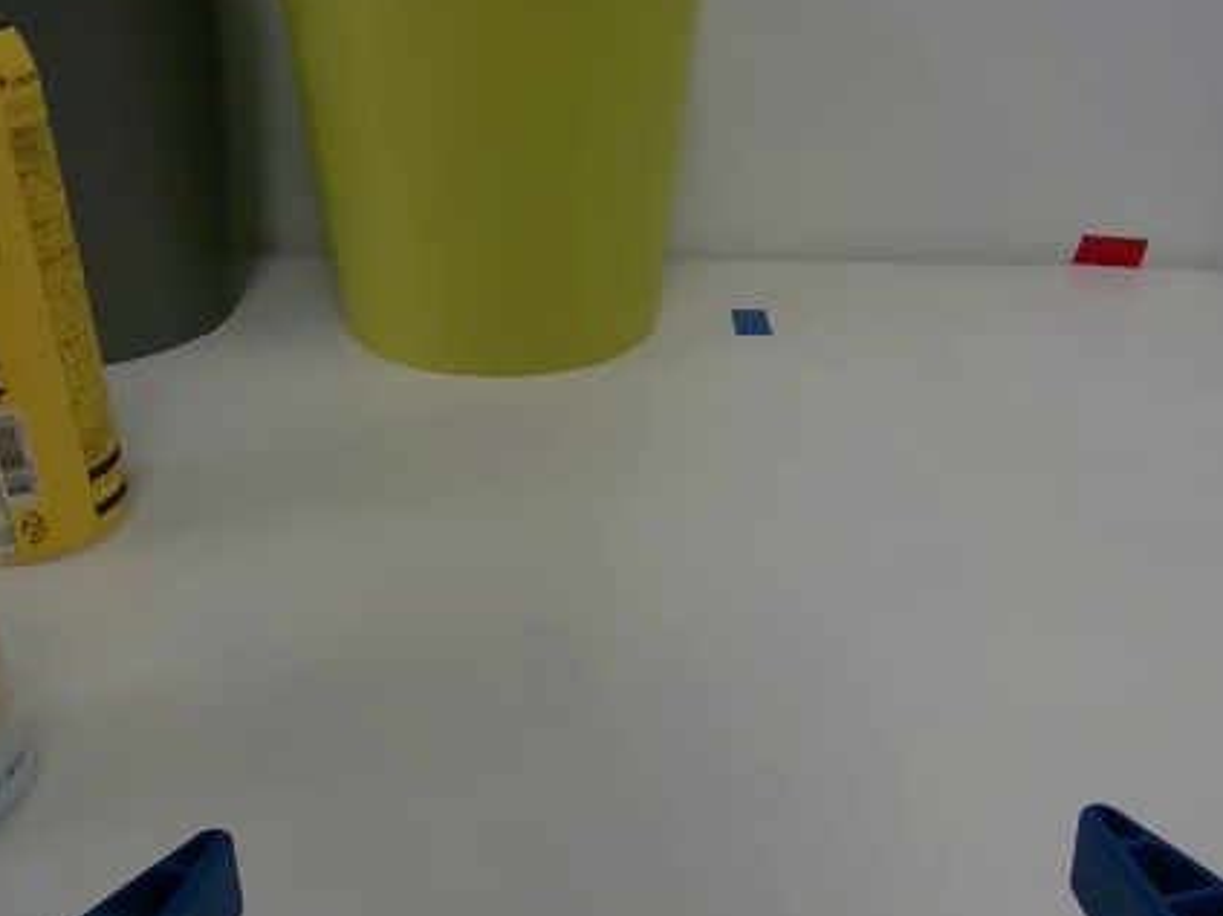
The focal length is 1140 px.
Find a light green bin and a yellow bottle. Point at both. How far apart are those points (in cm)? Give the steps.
Light green bin: pixel (490, 53), depth ≈ 44.2 cm
Yellow bottle: pixel (41, 440), depth ≈ 35.8 cm
Gap across the image ≈ 20.4 cm
Depth gap = 44.2 - 35.8 = 8.4 cm
Total distance = sqrt(gap across the image^2 + depth gap^2) = sqrt(20.4^2 + 8.4^2) = 22.1 cm
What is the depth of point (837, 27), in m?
0.618
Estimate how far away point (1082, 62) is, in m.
0.638
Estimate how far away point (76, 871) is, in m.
0.268
